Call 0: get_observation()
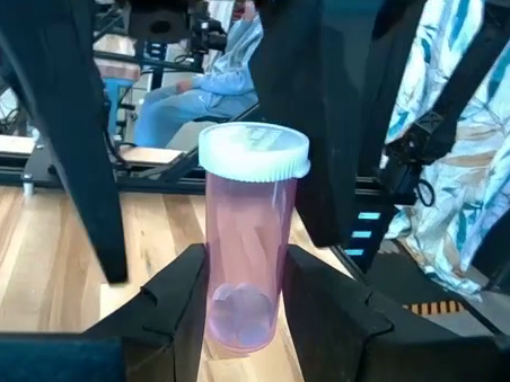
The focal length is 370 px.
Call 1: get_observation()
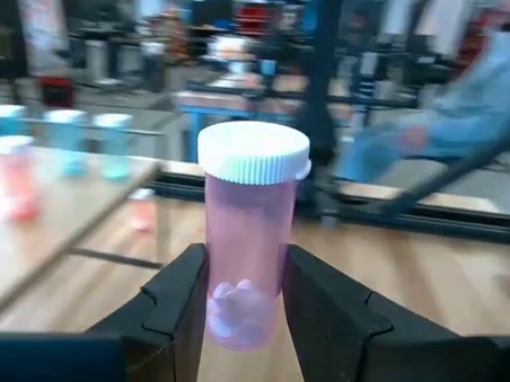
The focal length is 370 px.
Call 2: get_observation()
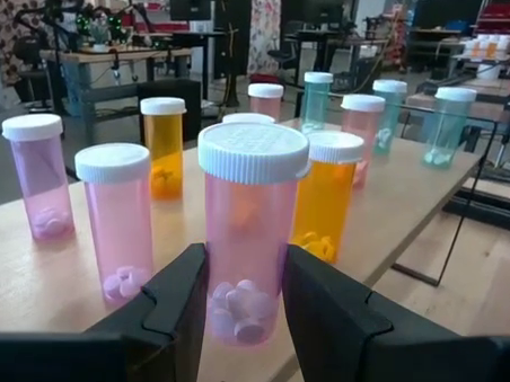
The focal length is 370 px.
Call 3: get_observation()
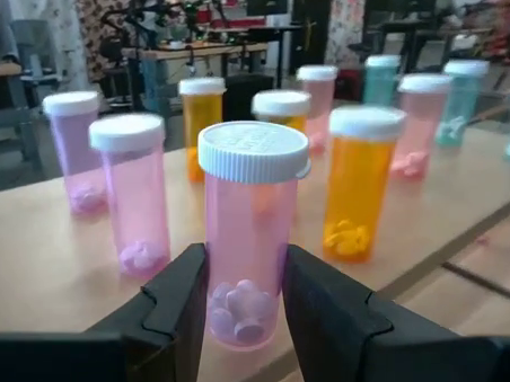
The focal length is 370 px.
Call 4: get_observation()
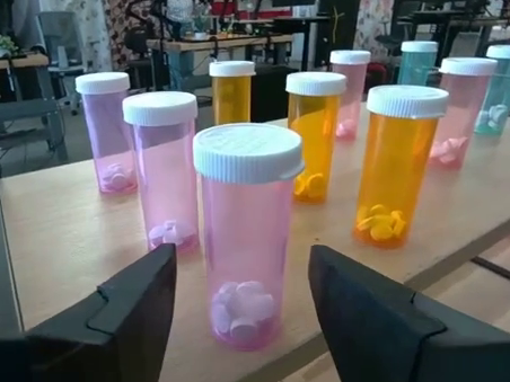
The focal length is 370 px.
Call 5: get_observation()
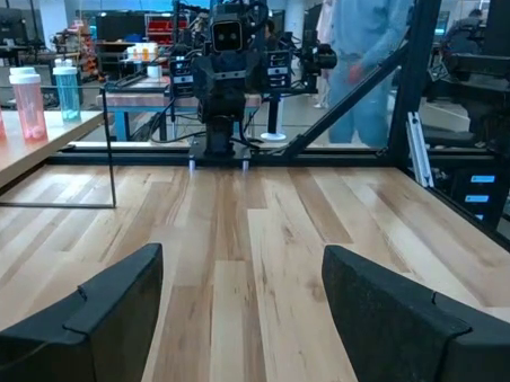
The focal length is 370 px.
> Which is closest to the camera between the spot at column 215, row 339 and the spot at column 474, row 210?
the spot at column 215, row 339
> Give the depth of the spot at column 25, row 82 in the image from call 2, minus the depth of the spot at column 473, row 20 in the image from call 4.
-1.35 metres
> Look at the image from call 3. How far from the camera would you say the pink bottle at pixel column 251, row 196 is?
~0.09 metres
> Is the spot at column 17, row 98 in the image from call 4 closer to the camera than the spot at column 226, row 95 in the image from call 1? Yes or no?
no
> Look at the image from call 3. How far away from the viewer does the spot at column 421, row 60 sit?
~5.27 metres
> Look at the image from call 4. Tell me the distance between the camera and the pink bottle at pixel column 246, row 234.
~0.10 metres
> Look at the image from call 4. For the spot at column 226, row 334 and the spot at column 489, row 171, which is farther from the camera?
the spot at column 489, row 171
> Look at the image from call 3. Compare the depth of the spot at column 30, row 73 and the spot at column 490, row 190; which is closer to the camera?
the spot at column 490, row 190
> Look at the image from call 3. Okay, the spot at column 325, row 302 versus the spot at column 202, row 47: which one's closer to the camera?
the spot at column 325, row 302
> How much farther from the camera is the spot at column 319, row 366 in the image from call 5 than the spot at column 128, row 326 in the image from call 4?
0.24 metres
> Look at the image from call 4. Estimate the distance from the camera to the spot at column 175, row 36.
~3.26 metres
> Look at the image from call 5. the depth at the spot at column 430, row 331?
~0.07 metres
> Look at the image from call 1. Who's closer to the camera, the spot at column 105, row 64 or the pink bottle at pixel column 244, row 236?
the pink bottle at pixel column 244, row 236
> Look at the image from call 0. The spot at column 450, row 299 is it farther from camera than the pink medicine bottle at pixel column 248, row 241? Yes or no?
yes
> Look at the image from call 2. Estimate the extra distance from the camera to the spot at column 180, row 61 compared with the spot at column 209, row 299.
~3.56 metres
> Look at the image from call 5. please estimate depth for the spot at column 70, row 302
~0.06 metres
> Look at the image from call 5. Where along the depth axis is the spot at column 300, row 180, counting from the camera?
~0.69 metres
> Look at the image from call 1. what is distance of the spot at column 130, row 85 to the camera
~5.43 metres
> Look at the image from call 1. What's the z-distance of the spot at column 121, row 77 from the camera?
~5.37 metres
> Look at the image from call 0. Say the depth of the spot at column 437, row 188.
~2.40 metres
